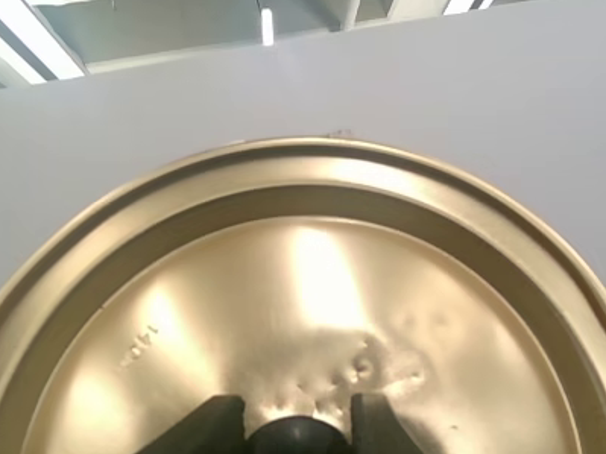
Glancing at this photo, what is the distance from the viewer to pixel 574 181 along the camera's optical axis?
0.357 metres

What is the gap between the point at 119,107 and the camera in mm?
366

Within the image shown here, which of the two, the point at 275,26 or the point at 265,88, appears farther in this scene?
the point at 275,26

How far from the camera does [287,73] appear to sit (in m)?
0.375

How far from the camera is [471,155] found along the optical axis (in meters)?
0.357

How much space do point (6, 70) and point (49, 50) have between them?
30.5cm

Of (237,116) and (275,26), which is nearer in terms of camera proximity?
(237,116)

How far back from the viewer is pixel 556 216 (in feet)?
1.152

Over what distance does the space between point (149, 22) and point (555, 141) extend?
2971mm

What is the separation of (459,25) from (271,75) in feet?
0.422

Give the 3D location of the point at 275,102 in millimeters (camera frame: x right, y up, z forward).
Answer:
(-16, 75, 368)

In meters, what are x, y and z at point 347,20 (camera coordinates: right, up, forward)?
(0.229, 1.044, 3.071)

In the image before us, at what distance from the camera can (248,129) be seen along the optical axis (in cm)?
36.1

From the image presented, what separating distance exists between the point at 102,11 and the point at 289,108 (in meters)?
2.992

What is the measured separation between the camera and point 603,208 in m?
0.354

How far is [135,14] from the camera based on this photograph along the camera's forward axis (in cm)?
303.9
